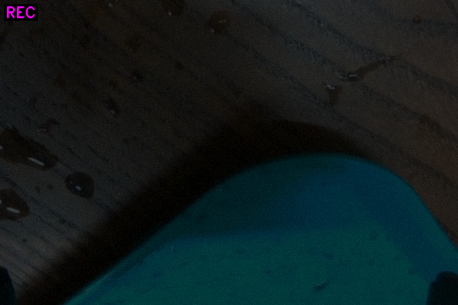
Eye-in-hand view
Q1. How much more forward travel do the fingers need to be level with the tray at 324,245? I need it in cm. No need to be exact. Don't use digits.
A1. five centimetres

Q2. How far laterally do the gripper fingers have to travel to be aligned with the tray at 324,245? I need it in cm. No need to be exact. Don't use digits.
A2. right by four centimetres

